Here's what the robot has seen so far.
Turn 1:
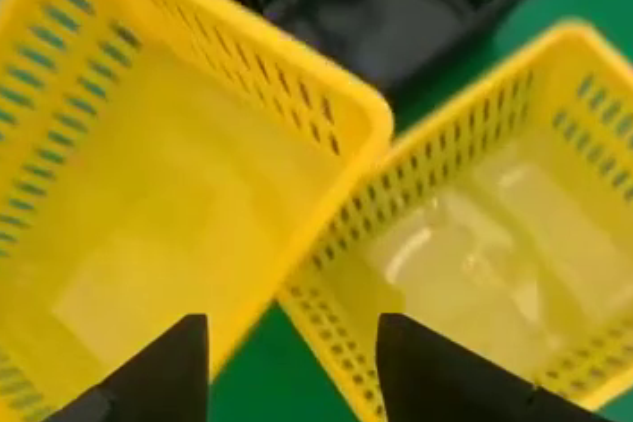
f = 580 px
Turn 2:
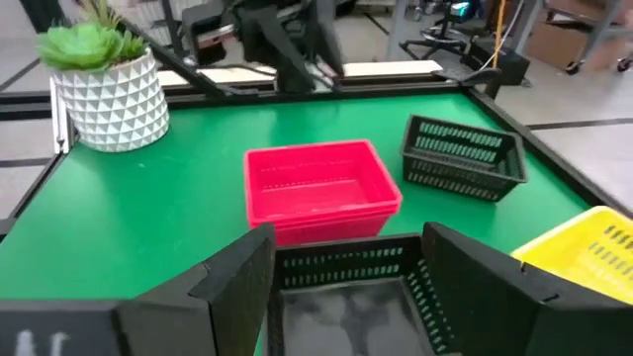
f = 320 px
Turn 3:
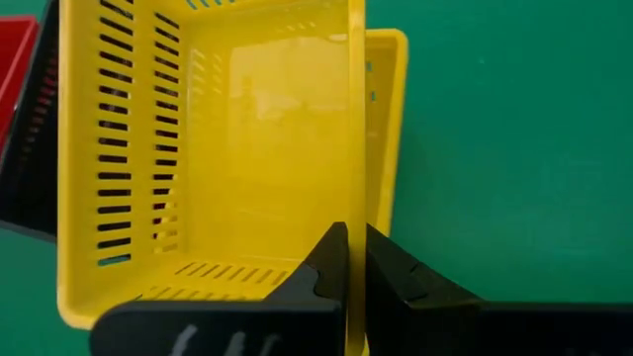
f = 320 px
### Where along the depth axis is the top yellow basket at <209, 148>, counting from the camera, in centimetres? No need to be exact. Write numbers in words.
sixteen centimetres

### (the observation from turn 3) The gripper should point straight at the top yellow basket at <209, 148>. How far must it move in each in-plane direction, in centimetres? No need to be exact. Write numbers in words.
left: six centimetres, up: one centimetre

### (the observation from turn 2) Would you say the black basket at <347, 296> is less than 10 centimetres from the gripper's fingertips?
no

